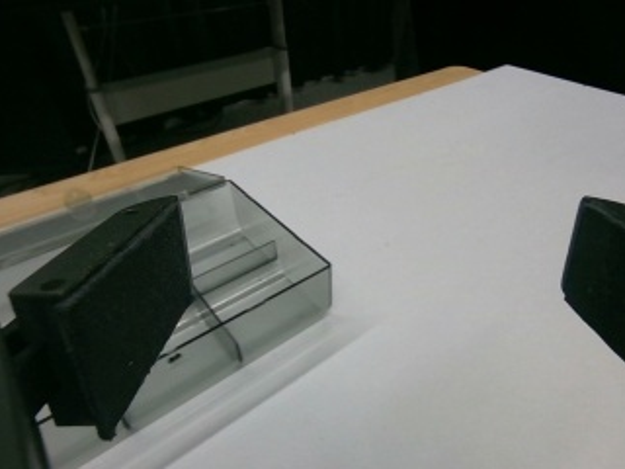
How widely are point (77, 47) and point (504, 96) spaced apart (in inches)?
56.49

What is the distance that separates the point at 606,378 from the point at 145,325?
245 millimetres

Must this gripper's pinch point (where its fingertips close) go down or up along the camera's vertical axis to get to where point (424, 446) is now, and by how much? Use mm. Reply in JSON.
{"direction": "down", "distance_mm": 99}

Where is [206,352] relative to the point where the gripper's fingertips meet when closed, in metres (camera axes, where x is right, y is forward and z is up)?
(-0.071, 0.103, -0.056)

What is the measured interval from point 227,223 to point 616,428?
0.28 meters

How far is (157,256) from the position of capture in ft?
0.27

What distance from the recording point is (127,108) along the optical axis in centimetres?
173.7

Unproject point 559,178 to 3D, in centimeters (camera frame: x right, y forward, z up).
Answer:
(23.9, 39.0, 5.4)

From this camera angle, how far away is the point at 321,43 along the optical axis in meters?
2.42

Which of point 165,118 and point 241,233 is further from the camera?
point 165,118

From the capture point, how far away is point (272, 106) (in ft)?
7.43

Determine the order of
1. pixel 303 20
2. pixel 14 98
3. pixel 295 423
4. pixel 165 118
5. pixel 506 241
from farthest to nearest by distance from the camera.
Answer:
pixel 303 20 → pixel 165 118 → pixel 14 98 → pixel 506 241 → pixel 295 423

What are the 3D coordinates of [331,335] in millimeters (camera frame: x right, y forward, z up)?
(12, 256, -61)

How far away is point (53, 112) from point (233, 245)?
1654 mm

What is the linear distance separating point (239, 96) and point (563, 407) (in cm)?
225.8

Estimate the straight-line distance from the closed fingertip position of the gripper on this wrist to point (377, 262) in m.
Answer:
0.20

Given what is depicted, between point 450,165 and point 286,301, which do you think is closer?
point 286,301

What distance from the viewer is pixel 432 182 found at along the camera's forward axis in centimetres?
39.7

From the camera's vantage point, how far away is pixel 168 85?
1785 mm

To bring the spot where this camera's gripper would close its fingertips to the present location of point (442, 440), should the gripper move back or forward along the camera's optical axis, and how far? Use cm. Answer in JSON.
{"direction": "forward", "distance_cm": 8.9}

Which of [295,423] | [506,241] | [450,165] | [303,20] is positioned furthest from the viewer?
[303,20]

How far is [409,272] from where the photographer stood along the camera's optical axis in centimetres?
29.7

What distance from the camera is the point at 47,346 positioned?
6.4 centimetres

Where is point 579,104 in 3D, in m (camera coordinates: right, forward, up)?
(0.368, 0.554, 0.180)

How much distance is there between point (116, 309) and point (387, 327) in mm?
207

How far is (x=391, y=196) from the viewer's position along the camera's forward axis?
14.92 inches

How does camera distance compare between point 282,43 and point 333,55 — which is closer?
point 282,43
